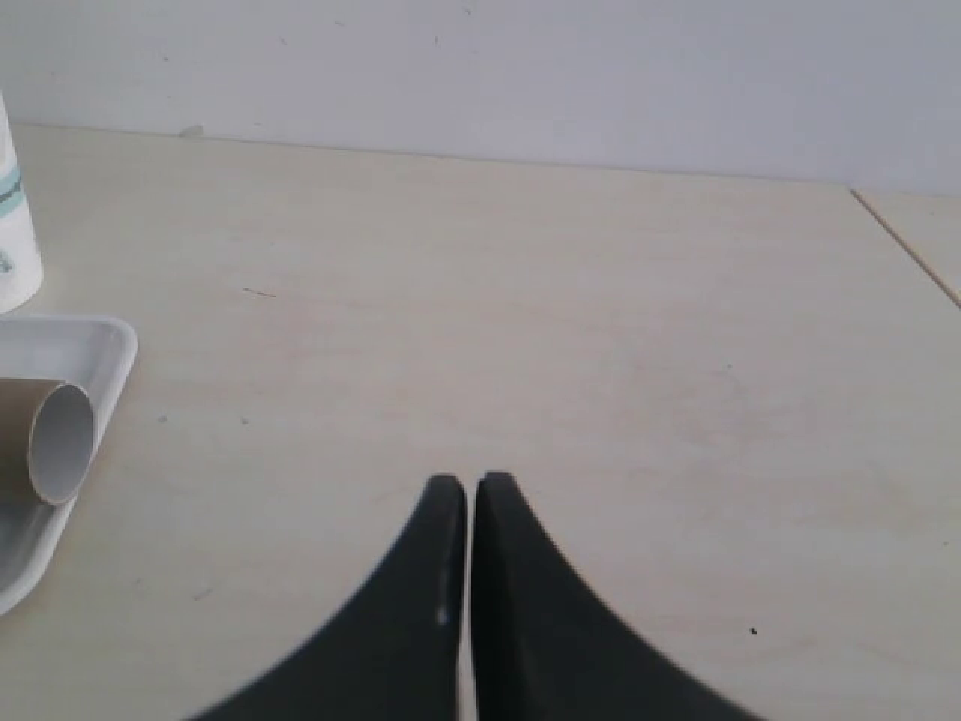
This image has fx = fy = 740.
Operator: In this image, is the cardboard tube near (x=48, y=424) less than 10 centimetres from the tips of the fingers? (Y/N)
Robot: N
